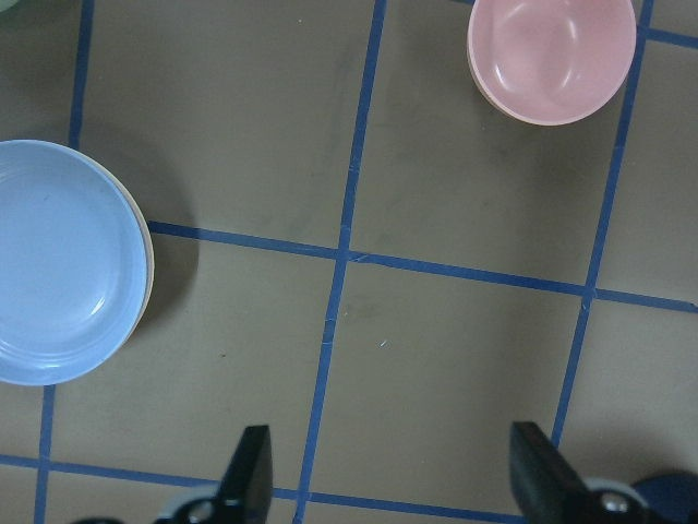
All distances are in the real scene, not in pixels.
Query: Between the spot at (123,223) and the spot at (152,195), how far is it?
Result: approximately 0.035 m
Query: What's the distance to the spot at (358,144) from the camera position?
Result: approximately 0.453 m
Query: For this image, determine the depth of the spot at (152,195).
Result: approximately 0.449 m
